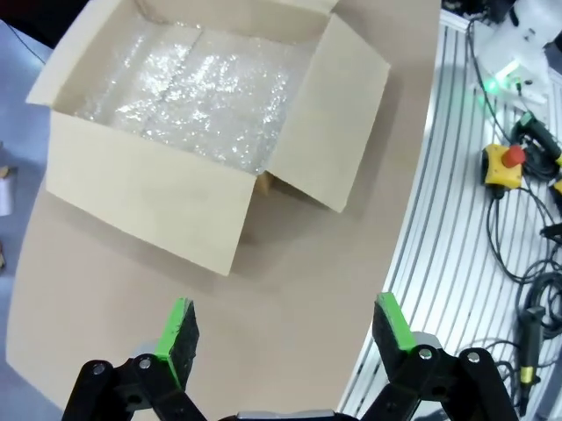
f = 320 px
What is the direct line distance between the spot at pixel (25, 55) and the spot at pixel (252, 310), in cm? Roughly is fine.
262
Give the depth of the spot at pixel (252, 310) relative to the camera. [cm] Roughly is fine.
41
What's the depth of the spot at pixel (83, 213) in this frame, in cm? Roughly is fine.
44
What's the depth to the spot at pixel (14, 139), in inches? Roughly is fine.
59
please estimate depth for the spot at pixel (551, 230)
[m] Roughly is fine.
0.47
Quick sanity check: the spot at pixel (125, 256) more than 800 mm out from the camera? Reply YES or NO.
NO
